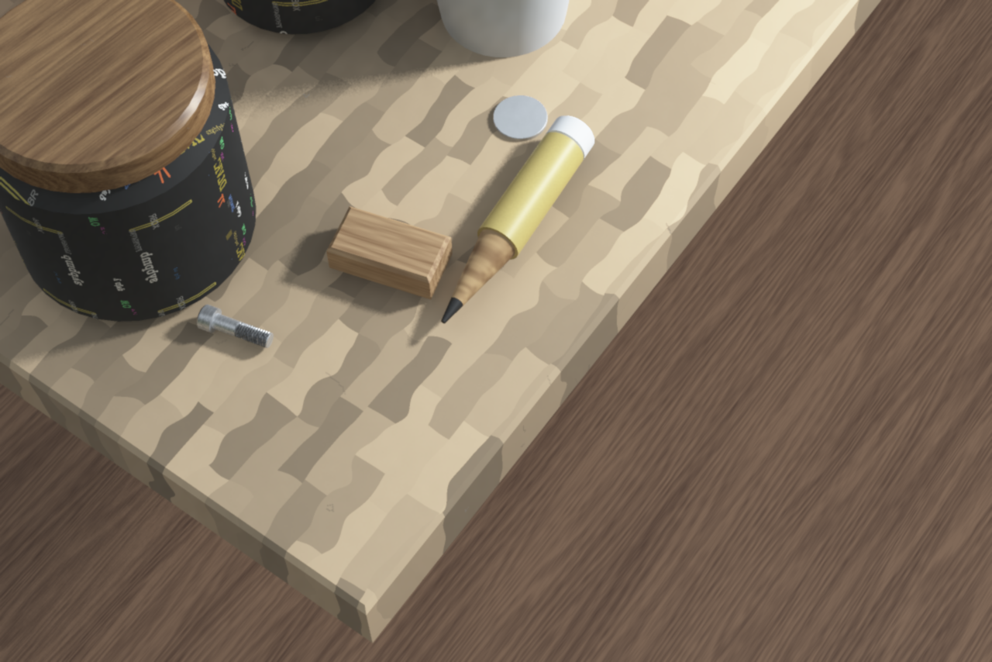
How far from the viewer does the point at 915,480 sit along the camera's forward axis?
4.493ft

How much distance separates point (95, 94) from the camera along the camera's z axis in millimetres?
574

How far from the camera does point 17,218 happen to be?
1.944 feet

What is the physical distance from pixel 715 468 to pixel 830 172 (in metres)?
0.31

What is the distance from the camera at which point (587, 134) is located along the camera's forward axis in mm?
661

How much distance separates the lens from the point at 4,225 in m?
0.66

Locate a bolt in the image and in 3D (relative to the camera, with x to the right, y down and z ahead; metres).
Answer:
(232,326), at (-0.095, -0.002, 0.629)

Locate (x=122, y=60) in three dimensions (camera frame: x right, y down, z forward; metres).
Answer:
(-0.124, -0.090, 0.581)

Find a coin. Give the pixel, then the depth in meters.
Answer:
[520,118], 0.681 meters

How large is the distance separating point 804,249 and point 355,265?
2.951 feet

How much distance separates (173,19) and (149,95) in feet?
0.11

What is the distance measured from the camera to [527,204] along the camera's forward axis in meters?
0.64

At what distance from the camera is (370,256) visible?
0.64m

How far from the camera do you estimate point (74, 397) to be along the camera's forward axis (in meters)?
0.62

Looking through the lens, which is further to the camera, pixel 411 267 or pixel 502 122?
pixel 502 122

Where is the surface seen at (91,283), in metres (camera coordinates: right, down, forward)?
(-0.141, -0.017, 0.611)

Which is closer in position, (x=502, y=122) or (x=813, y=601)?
(x=502, y=122)

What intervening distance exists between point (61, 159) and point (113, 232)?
0.112 ft

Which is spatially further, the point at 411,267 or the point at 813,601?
the point at 813,601
